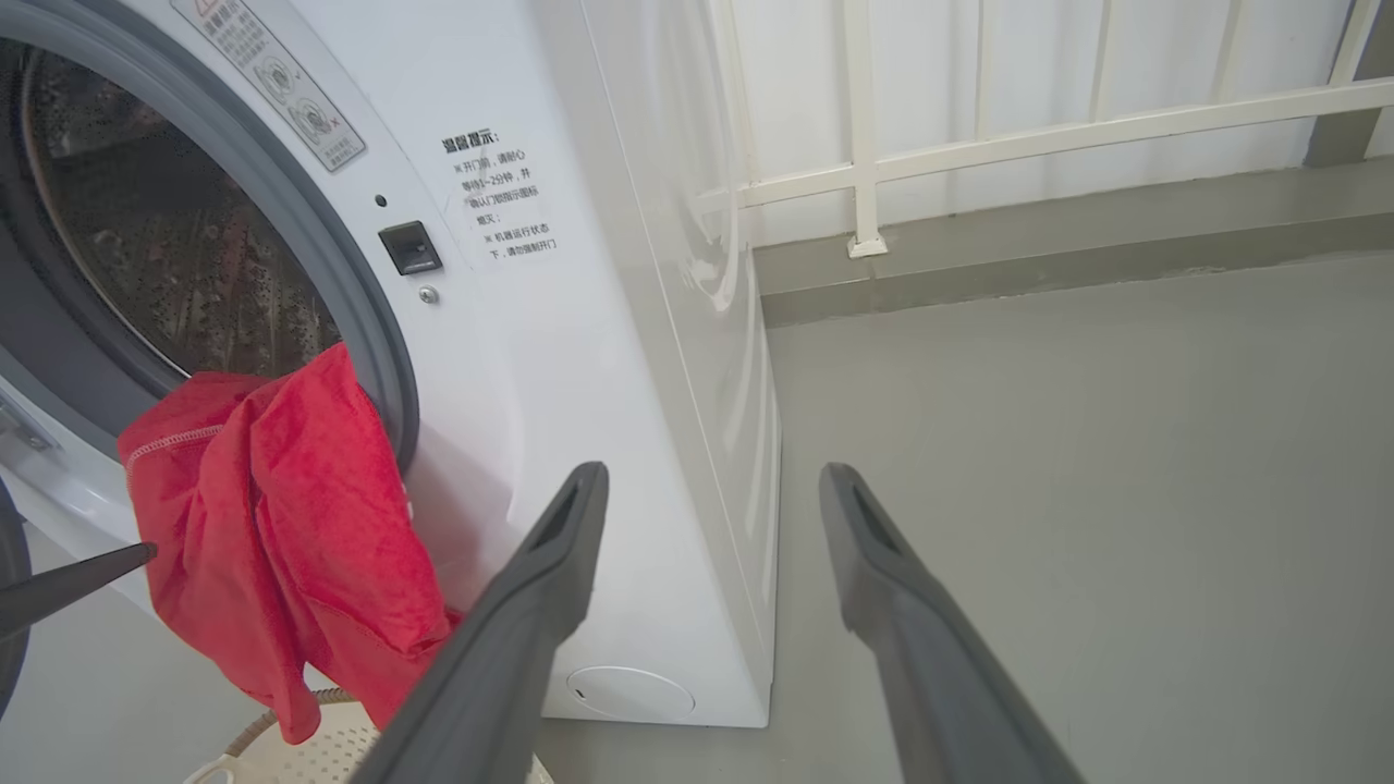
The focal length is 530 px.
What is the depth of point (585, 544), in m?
0.08
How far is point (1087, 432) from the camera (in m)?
0.63
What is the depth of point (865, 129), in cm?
84.9
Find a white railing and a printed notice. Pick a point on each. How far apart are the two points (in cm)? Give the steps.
White railing: pixel (893, 167), depth: about 90.1 cm
Printed notice: pixel (491, 164), depth: about 18.3 cm
Gap across the image: about 50.6 cm
Depth gap = 90.1 - 18.3 = 71.8 cm
Total distance = sqrt(gap across the image^2 + depth gap^2) = sqrt(50.6^2 + 71.8^2) = 87.8 cm
